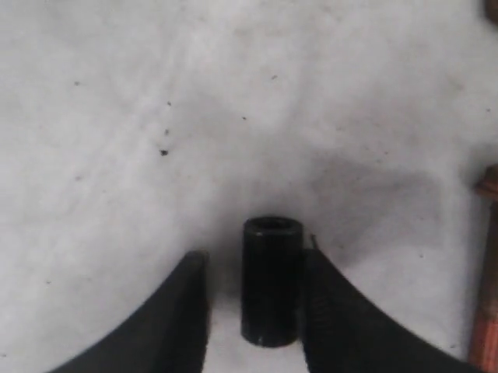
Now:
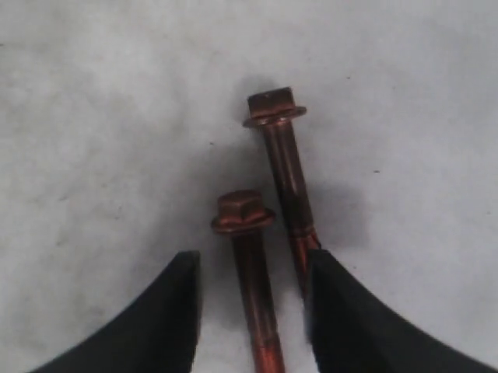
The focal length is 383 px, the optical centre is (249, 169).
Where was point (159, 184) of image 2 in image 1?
[429, 148]
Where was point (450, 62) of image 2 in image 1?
out of view
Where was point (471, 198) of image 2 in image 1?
out of view
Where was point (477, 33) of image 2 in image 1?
out of view
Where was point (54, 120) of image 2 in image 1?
[350, 57]
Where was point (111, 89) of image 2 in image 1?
[411, 36]
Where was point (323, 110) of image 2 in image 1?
out of view
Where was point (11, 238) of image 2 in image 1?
[280, 169]
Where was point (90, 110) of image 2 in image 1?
[385, 55]
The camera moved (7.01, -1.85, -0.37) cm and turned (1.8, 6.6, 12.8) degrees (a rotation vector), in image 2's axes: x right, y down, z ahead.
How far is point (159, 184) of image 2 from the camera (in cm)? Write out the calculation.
In image 1: (429, 148)
Lens distortion: small
Corrected for the turn = (429, 148) rotated by (-1.8, -6.6, -12.8) degrees = (370, 128)
Parallax in x = 370 − 159 = 211 px
Pixels from centre = 370 − 249 = 121 px
Depth = (focal length × move right − pixels from centre × move ahead) / parallax = (383 × 7.01 − 121 × (-0.37)) / 211 = (2684.83 − (-44.77)) / 211 = 2729.6 / 211 = 12.9 cm
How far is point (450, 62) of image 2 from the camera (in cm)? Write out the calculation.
In image 1: out of view, so can't triangulate
Depth ≈ 15.4 cm
